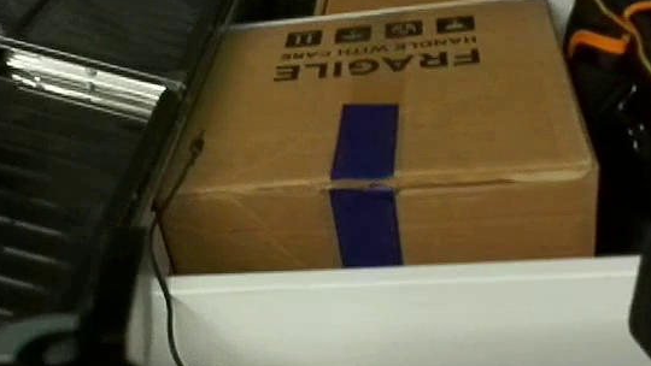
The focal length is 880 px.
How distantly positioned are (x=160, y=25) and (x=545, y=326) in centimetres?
48.2

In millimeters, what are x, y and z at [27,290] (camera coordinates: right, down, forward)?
(-197, 71, 566)

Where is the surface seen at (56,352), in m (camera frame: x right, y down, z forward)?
(-0.034, 0.021, 0.109)

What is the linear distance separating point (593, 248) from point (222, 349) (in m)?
0.289

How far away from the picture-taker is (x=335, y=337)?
2.093 ft

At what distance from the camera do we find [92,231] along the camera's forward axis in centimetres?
62.4

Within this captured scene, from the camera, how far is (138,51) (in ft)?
2.685

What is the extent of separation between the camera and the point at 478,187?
66.7 cm

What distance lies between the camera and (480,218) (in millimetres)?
682

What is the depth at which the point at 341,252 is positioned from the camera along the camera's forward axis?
713 millimetres

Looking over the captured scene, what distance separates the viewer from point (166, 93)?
77.1 centimetres

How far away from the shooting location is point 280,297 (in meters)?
0.628

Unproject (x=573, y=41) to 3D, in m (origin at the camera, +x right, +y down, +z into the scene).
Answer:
(0.209, -0.120, 0.779)

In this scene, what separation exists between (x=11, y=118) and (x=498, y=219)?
0.405m

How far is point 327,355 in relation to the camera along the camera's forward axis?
0.649 metres
